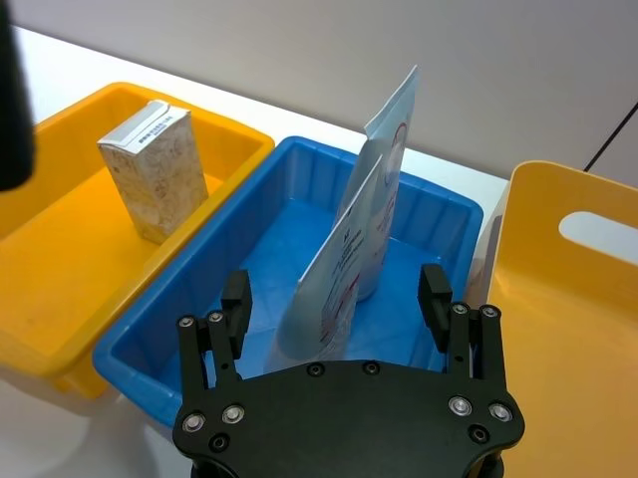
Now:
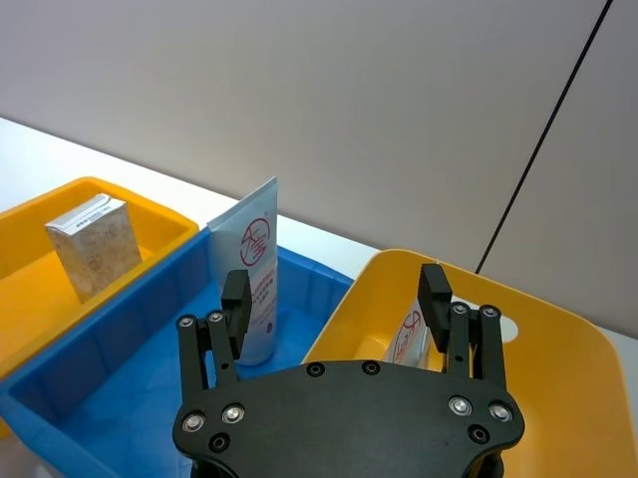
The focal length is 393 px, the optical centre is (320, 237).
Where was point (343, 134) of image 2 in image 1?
[439, 18]
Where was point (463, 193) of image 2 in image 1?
[583, 91]
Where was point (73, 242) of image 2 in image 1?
[137, 163]
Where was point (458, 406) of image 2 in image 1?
on the gripper
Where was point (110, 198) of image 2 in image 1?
[168, 105]
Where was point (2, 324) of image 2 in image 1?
[56, 265]
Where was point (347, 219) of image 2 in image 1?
[425, 129]
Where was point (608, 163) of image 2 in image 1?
out of view
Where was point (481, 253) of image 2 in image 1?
[586, 164]
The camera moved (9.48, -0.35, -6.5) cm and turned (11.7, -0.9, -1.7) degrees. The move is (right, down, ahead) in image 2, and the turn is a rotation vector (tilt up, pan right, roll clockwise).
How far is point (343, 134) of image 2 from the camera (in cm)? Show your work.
Same point in image 1: (439, 18)
Lens distortion: small
Without the rotation = (439, 18) rotated by (-11.7, 0.9, 1.7) degrees = (440, 116)
Parallax in x = 440 - 343 = 97 px
Pixels from centre = 440 - 320 = 120 px
Depth = (focal length · move right - pixels from centre · move ahead) / parallax = (393 · 9.48 - 120 · (-6.5)) / 97 = (3725.64 - (-780)) / 97 = 4505.64 / 97 = 46.4 cm
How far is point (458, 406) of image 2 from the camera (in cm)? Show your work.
Same point in image 1: it moves with the camera, so can't triangulate
Estimated depth ≈ 10.6 cm
